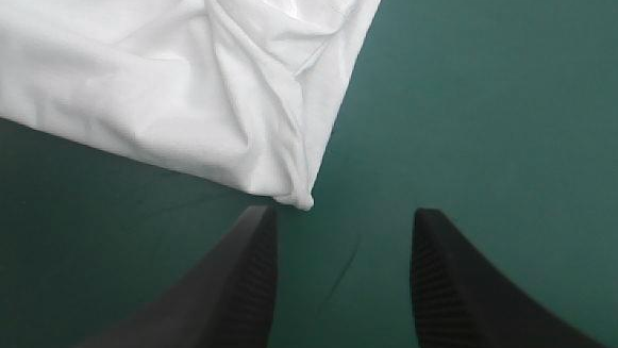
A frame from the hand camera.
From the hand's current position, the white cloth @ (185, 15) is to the left.
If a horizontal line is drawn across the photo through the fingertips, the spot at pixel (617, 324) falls below it.
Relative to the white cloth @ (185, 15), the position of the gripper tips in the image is lower.
